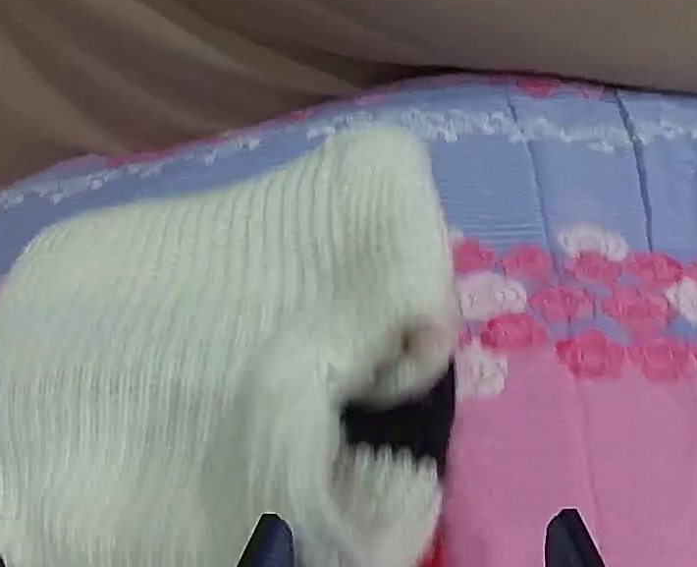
[request] Estimate how far from the lens the point at (x=633, y=311) is. Measure in cm. No need to be exact. Just the number.
[reply] 27
[request] Checking: how far is the folded sweater at pixel (x=182, y=397) from the point at (x=616, y=496), in cm? No need to be exact. Just the number.
[reply] 15
[request] What is the depth value of the folded sweater at pixel (x=182, y=397), in cm? No need to be exact. Just the number.
[reply] 19
[request] What's the camera depth reading for the point at (x=197, y=382), in cm? No need to be exact. Just the number.
[reply] 20
[request] Say how far the point at (x=197, y=382) is from the point at (x=633, y=311). Measure in cm. No need to be exact. Just the number.
[reply] 20
[request] which of the point at (x=507, y=496) and the point at (x=364, y=179) does the camera see from farther away
[reply] point at (x=364, y=179)
[request] Between the point at (x=166, y=114) and the point at (x=639, y=133), which is nearer the lens?
[reply] point at (x=639, y=133)
[request] Say how far the point at (x=364, y=179) is from the point at (x=507, y=496). Measure in cm. No need to be exact. Just the number.
[reply] 13
